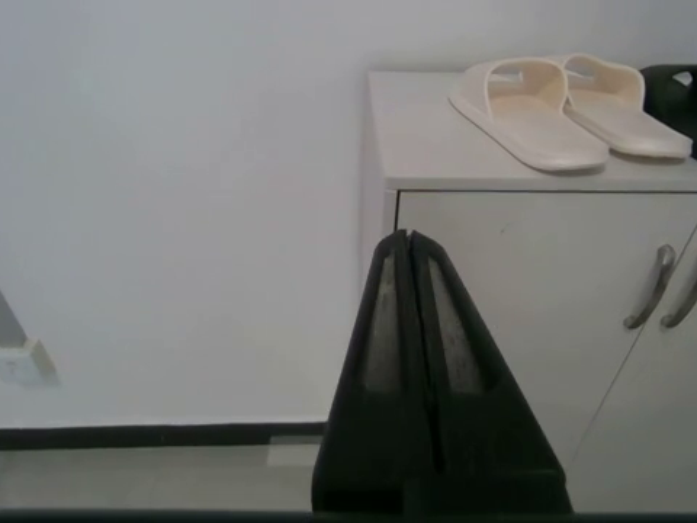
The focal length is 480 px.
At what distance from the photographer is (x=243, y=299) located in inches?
27.21

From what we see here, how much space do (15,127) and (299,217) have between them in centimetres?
33.1

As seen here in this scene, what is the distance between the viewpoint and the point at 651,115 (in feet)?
1.262

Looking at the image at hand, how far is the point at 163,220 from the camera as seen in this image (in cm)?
61.0

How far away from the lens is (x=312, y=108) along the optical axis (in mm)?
537

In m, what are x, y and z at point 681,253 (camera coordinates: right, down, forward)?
(0.260, -0.006, 0.353)

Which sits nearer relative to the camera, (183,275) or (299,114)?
(299,114)

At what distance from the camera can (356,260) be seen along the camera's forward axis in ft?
2.146

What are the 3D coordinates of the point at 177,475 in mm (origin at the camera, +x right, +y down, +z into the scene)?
(-306, 384, 843)

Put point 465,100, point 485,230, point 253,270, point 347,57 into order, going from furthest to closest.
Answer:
1. point 253,270
2. point 347,57
3. point 465,100
4. point 485,230

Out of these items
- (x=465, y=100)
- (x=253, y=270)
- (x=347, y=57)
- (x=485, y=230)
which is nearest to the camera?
(x=485, y=230)

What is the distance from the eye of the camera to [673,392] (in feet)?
1.512

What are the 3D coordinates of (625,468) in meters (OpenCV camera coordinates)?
(0.339, 0.254, 0.553)

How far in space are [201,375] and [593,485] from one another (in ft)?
1.972

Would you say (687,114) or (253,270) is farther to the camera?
(253,270)

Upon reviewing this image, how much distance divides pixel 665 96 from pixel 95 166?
60.0cm

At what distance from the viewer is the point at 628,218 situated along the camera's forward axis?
0.330 metres

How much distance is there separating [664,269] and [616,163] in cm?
9.6

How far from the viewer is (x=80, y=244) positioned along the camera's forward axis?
0.626m

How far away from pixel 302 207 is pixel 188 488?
566mm

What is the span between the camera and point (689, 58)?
0.527 metres

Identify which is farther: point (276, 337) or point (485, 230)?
point (276, 337)

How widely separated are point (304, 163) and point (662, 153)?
376mm
